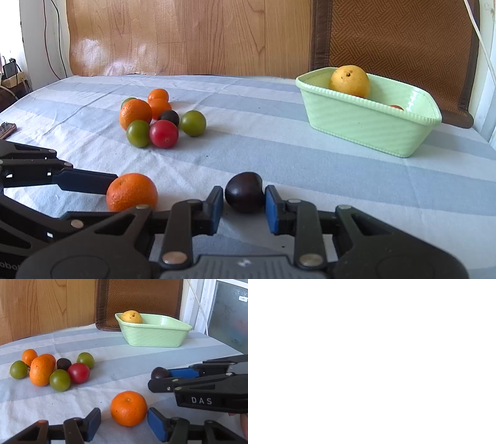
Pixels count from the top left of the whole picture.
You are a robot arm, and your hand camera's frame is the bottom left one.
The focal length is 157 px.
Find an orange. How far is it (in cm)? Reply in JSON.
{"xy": [128, 408], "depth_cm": 14.2}
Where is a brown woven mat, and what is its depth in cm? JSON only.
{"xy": [139, 283], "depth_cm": 47.1}
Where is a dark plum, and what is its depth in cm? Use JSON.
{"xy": [64, 364], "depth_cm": 22.2}
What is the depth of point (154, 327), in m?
0.31
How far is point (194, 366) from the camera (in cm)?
20.1
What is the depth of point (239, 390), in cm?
10.2
